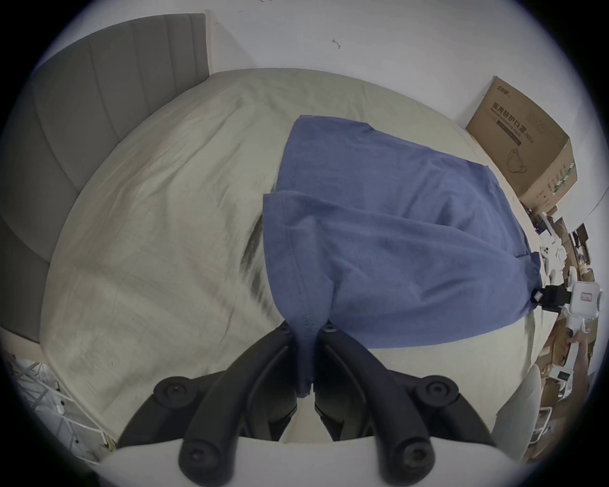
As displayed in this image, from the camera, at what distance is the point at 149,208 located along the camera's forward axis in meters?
0.155

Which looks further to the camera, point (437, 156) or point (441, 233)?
point (437, 156)

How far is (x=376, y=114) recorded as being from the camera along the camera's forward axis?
1.106 feet

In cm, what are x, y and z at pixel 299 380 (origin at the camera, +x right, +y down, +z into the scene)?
(-0.3, 8.0, 8.6)

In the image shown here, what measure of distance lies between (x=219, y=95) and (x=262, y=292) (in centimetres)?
49.3

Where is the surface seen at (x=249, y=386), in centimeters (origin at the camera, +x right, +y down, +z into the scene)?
(-1.9, 5.0, 4.8)

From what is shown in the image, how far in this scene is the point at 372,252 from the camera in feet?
0.544

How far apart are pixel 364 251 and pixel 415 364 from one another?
12.2cm

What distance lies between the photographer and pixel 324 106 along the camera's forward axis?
316mm

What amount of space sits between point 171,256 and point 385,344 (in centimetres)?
20.7

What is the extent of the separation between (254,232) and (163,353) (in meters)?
0.133

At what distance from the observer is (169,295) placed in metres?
0.120

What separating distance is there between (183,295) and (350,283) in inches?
5.51

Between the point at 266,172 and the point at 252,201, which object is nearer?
the point at 252,201

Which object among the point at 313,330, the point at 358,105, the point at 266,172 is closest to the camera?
the point at 313,330

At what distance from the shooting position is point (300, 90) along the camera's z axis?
36.2 centimetres

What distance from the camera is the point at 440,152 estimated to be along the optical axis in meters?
0.282

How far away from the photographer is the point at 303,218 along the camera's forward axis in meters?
0.179

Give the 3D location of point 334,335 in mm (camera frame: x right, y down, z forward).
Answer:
(15, 45, 80)

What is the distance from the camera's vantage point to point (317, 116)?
0.263 m

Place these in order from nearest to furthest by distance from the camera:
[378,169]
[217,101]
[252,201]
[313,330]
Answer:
[313,330]
[252,201]
[378,169]
[217,101]

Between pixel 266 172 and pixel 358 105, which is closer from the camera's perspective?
pixel 266 172

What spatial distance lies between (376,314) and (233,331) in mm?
115
